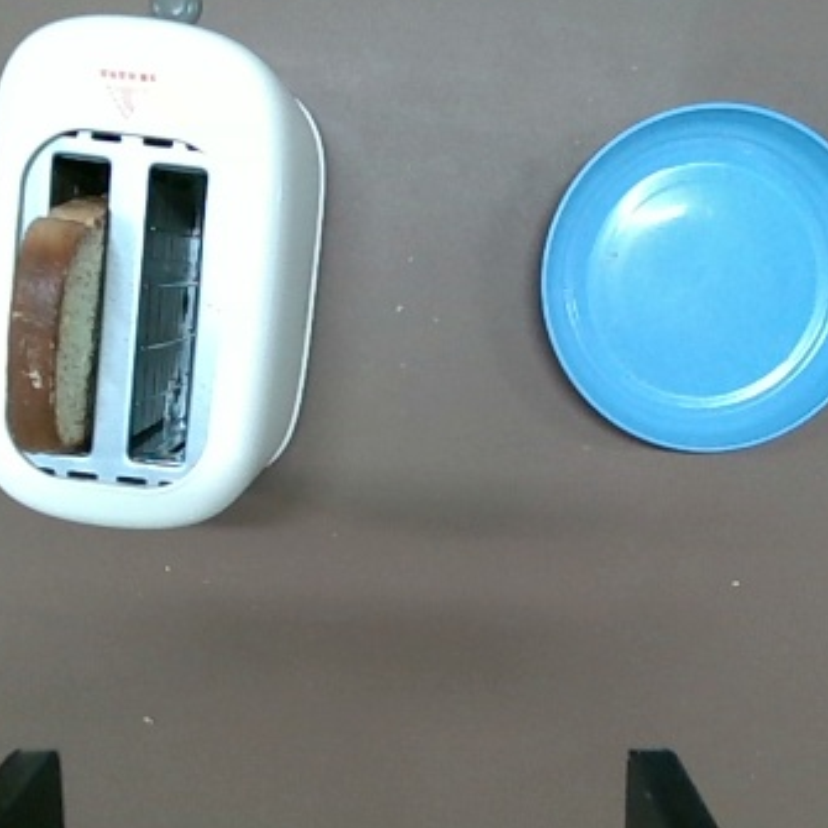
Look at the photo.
<question>If this photo were mirrored left to right, would the toaster at 156,114 end up on the left half?</question>
<answer>No</answer>
<question>If the image were flipped top to bottom before planning, on which side, right or left, would the slice at 58,300 appear?</question>
<answer>Left</answer>
<question>The toaster at 156,114 would end up on which side, right or left, if the picture were turned through 180°?</question>
<answer>Right</answer>
